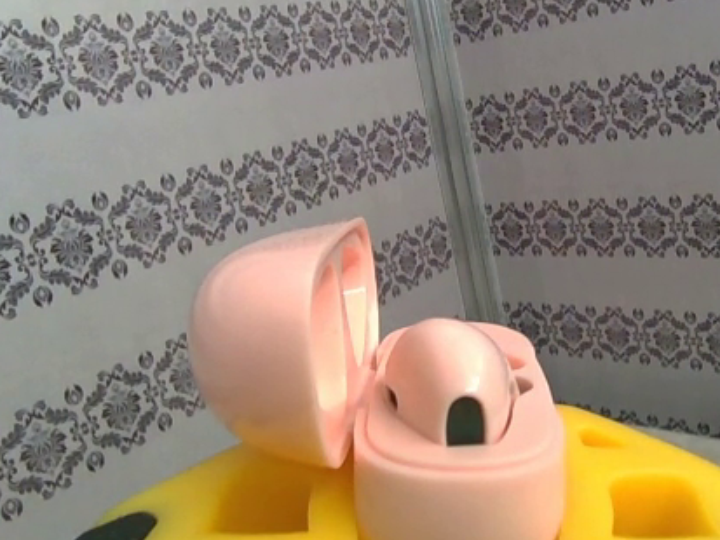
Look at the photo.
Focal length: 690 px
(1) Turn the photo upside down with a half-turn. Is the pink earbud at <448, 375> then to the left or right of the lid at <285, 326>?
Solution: left
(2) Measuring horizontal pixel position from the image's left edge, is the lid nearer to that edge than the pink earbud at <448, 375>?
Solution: yes
